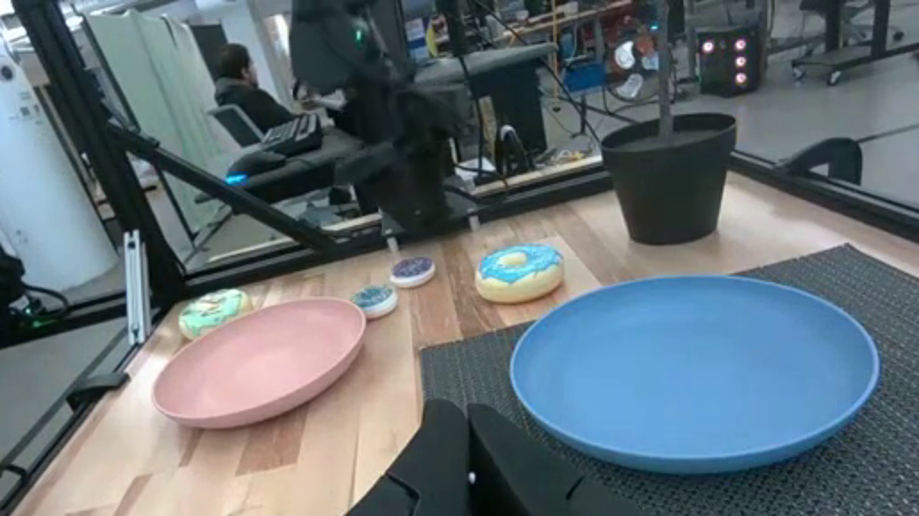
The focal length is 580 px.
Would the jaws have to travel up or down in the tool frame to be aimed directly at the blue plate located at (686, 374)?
down

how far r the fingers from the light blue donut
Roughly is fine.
442 mm

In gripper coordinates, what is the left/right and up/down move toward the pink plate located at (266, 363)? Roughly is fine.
144 mm left, 160 mm down

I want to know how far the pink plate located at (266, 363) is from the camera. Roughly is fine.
533 mm

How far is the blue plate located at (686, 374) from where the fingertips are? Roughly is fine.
299 mm

